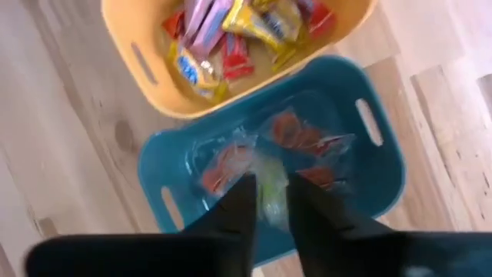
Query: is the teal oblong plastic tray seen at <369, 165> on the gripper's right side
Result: yes
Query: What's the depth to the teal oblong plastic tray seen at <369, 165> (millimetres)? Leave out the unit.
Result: 170
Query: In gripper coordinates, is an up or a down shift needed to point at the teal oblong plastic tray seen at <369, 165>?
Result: down
